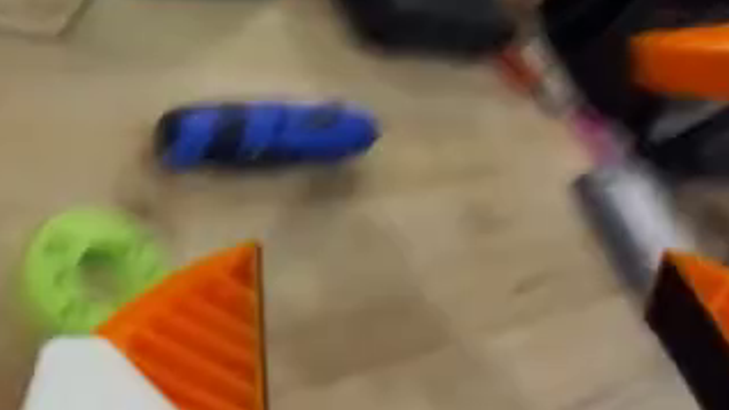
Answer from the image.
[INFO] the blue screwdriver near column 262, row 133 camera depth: 58.6 cm.
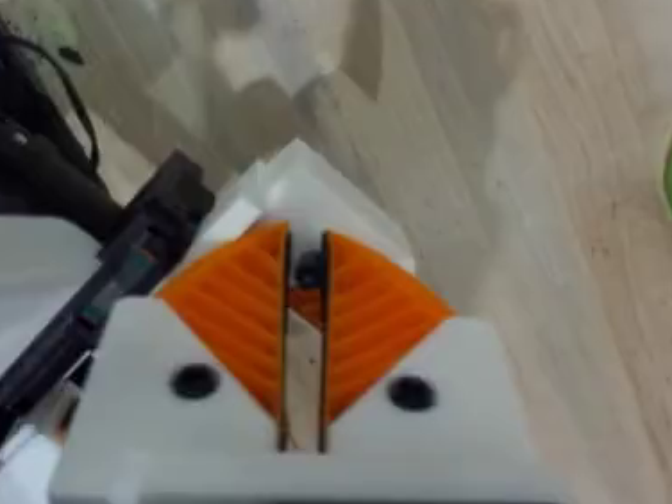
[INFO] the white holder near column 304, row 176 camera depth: 20.1 cm.
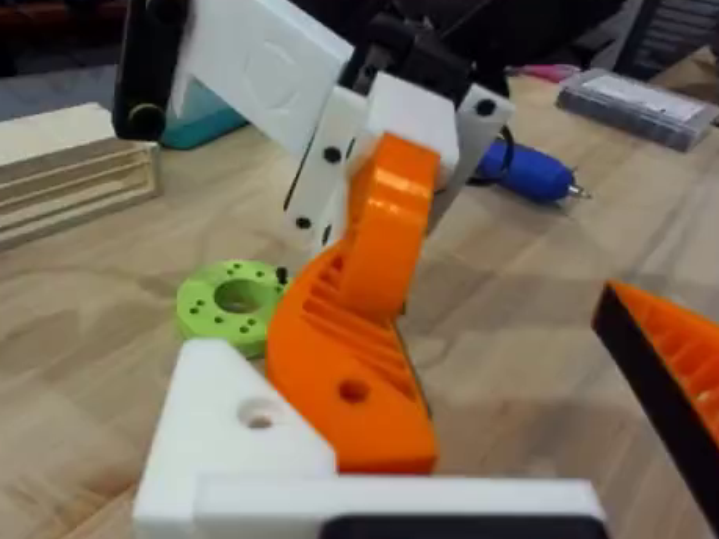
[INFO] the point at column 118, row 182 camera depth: 50.5 cm.
